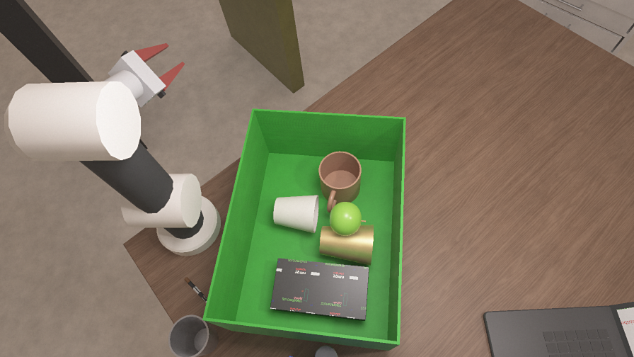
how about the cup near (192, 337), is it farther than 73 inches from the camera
No.
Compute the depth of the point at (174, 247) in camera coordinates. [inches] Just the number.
31.6
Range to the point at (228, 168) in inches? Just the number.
36.1
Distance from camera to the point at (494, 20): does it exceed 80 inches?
No.
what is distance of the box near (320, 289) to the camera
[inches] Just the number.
29.0
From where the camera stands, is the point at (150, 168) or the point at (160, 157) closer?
point at (150, 168)
